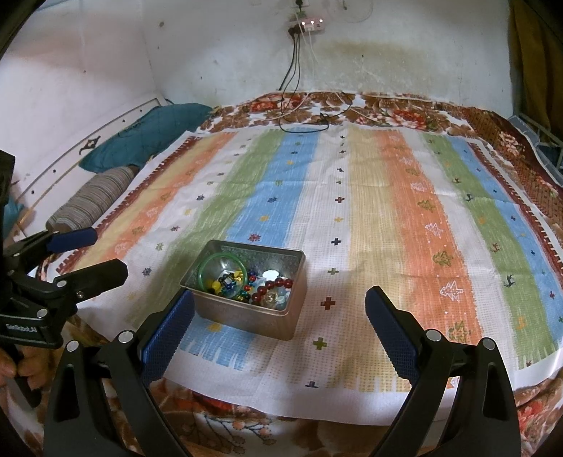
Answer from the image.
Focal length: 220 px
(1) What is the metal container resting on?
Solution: The striped cloth on the bed
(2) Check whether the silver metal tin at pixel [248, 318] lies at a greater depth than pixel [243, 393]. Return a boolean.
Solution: True
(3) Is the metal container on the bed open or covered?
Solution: It is open, with no lid on it.
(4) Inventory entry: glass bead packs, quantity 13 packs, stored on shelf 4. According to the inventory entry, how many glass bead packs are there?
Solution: There are 13 packs of glass beads.
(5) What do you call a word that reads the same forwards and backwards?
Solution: It is called a palindrome.
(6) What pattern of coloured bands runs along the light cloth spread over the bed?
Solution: Multicoloured pastel stripes
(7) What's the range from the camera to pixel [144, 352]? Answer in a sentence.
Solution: It's roughly 6.0 centimeters from the lens.
